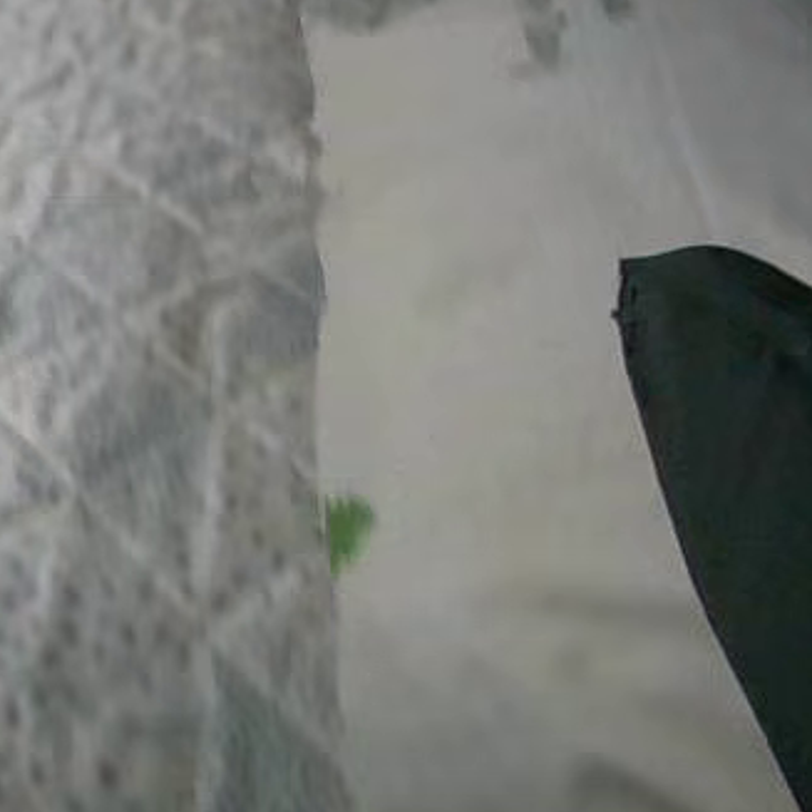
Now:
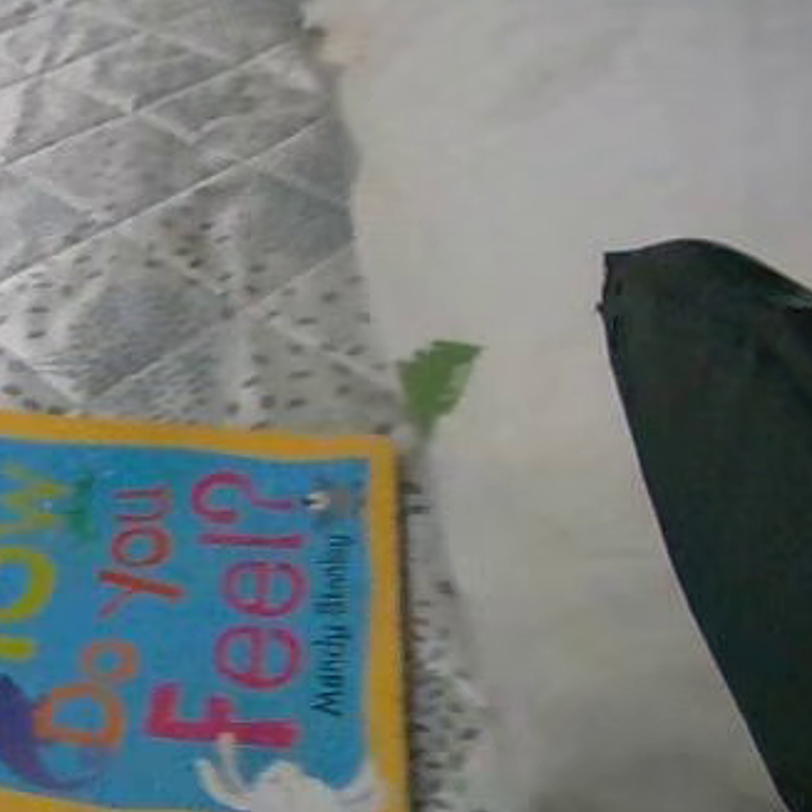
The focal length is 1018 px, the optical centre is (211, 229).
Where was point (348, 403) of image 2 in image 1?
[297, 510]
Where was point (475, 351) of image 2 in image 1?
[373, 516]
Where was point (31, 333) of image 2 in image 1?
[39, 419]
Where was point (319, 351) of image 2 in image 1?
[280, 457]
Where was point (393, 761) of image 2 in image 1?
out of view
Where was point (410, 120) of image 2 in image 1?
[365, 282]
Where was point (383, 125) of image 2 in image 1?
[345, 276]
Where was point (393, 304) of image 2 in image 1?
[332, 447]
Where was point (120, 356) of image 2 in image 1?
[113, 448]
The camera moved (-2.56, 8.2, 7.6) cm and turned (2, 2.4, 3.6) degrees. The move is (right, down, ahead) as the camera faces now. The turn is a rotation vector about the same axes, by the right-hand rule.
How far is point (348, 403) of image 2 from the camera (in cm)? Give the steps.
Same point in image 1: (297, 510)
Lens distortion: small
Without the rotation = (297, 510) rotated by (-2, -2.4, -3.6) degrees = (274, 543)
Disparity in y = 543 - 403 = 140 px
Pixels from centre = 543 - 229 = 314 px
Depth = (focal length · move down - pixels from centre · move ahead) / disparity = (1018 · 8.2 - 314 · 7.6) / 140 = (8347.6 - 2386.4) / 140 = 5961.2 / 140 = 42.6 cm
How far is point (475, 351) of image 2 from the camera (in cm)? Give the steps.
Same point in image 1: (373, 516)
Lens distortion: small
Without the rotation = (373, 516) rotated by (-2, -2.4, -3.6) degrees = (350, 543)
Disparity in y = 543 - 351 = 192 px
Pixels from centre = 543 - 229 = 314 px
Depth = (focal length · move down - pixels from centre · move ahead) / disparity = (1018 · 8.2 - 314 · 7.6) / 192 = (8347.6 - 2386.4) / 192 = 5961.2 / 192 = 31.0 cm
